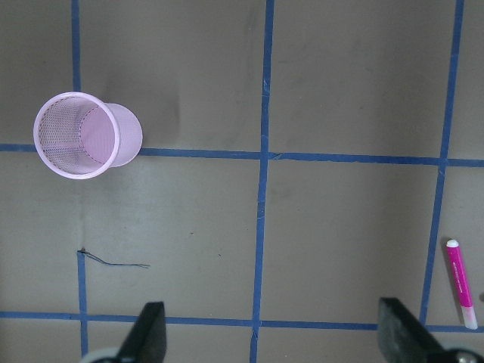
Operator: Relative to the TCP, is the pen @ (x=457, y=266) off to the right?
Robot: yes
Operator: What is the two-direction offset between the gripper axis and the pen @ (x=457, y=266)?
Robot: Move the gripper 0.280 m right and 0.094 m down.
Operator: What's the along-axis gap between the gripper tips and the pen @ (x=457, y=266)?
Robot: Looks like 0.312 m.
